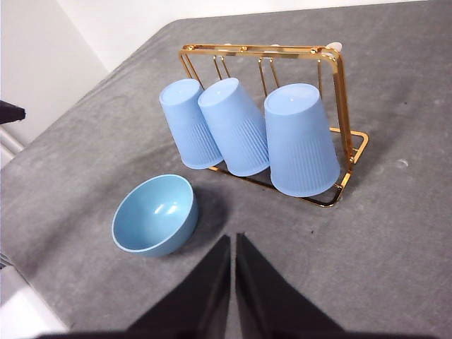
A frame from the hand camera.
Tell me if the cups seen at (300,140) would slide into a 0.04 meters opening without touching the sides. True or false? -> False.
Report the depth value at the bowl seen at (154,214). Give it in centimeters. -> I'd say 47.1 centimeters.
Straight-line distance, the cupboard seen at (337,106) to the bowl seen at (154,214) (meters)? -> They're about 0.295 meters apart.
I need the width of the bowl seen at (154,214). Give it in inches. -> Approximately 4.7 inches.
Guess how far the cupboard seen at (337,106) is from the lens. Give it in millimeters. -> Approximately 344 millimeters.
